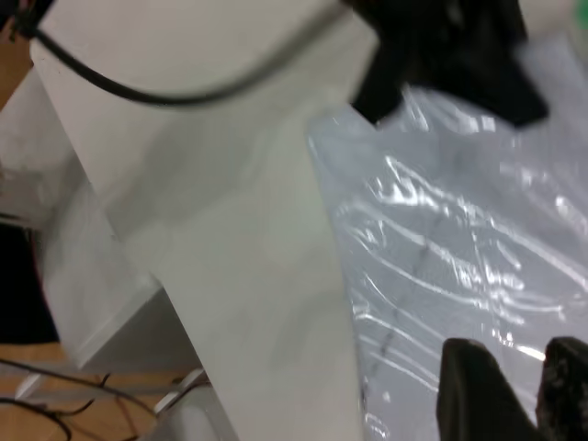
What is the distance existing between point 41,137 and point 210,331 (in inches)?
30.18

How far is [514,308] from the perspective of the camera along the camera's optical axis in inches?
15.07

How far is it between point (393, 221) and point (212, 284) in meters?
0.191

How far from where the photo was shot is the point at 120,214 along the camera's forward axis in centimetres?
62.3

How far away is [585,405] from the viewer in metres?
0.111

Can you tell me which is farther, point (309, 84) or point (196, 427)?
point (196, 427)

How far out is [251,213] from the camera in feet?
1.710

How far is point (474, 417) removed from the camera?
9.1 centimetres

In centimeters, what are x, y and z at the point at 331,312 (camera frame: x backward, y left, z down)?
(-46.0, -3.5, 7.2)

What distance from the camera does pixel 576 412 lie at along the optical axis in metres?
0.113

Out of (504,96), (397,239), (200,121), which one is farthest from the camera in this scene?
(200,121)

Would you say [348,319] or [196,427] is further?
[196,427]

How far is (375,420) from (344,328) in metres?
0.072

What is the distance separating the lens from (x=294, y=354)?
1.551ft

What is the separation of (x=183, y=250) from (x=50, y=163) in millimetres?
642

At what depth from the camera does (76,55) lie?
0.711m

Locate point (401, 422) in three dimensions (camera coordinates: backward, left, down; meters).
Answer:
(-0.416, -0.083, 0.146)

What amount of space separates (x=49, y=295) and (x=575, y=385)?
40.44 inches

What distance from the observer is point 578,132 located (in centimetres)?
37.5

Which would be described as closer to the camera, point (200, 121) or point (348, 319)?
point (348, 319)

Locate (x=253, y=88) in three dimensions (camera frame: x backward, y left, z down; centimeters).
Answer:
(-54.2, 3.5, -13.3)

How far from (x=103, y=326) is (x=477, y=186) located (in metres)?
0.688

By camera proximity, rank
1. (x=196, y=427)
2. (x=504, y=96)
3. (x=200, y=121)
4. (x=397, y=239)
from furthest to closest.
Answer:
(x=196, y=427), (x=200, y=121), (x=397, y=239), (x=504, y=96)
